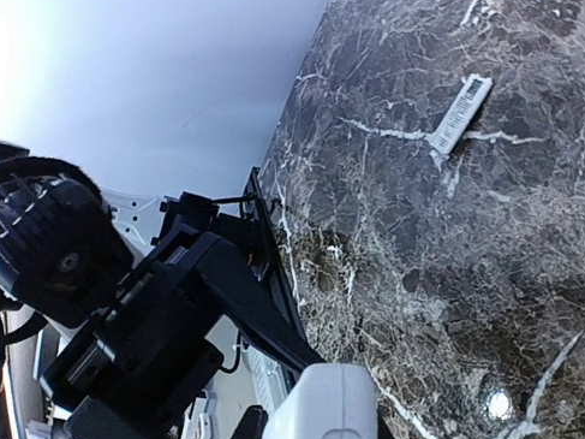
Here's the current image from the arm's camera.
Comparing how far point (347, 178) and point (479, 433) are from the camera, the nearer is point (479, 433).
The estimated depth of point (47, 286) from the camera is 0.100 m.
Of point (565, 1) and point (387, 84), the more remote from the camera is point (387, 84).
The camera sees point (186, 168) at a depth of 0.740 m.
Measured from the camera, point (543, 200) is 0.169 m away.
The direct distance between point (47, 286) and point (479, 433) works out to 0.190 m.
